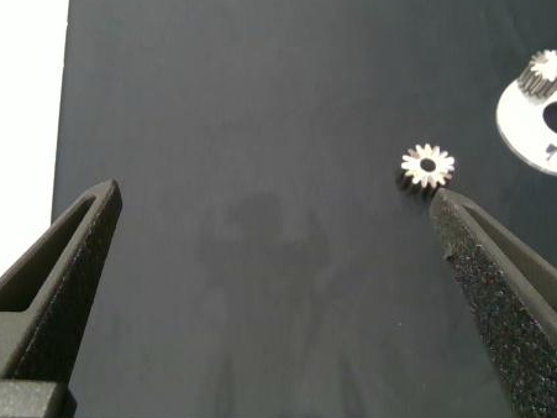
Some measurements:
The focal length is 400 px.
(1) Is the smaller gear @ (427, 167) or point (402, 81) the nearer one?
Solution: The smaller gear @ (427, 167).
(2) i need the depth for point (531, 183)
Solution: 43.9 centimetres.
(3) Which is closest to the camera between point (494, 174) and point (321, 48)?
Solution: Point (494, 174).
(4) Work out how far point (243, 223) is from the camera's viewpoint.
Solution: 43.0 centimetres.
